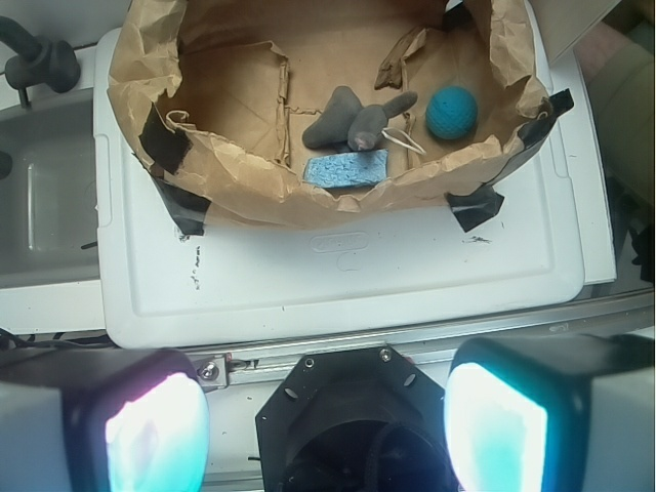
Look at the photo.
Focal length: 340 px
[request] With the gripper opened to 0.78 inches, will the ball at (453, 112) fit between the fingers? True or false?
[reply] False.
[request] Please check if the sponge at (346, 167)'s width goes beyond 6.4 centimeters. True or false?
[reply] False.
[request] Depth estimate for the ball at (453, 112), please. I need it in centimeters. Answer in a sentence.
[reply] From the viewpoint of this photo, the ball at (453, 112) is 25.8 centimeters away.
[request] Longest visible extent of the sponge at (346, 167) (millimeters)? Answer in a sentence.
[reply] Tip to tip, the sponge at (346, 167) measures about 67 millimeters.
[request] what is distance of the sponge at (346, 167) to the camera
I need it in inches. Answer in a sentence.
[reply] The depth of the sponge at (346, 167) is 10.6 inches.
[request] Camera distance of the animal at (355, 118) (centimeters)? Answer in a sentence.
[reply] Measured from the camera, the animal at (355, 118) is 26.0 centimeters away.
